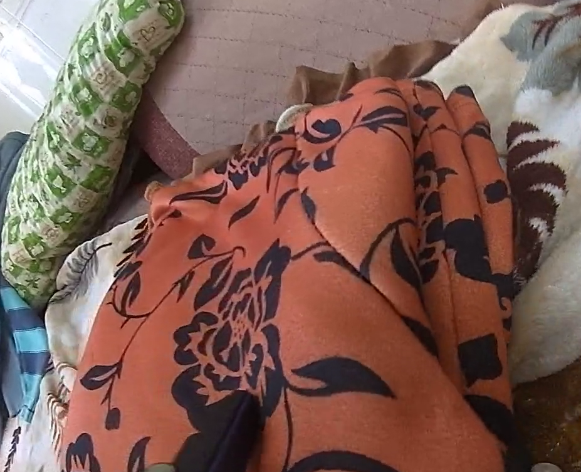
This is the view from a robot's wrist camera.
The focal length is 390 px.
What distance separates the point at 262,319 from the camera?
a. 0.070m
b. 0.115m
b
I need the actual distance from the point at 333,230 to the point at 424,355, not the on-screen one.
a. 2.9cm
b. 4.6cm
b
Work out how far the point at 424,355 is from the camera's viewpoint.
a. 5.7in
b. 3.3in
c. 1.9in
b
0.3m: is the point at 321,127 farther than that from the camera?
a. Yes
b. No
b
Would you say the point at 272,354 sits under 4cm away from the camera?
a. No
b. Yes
a
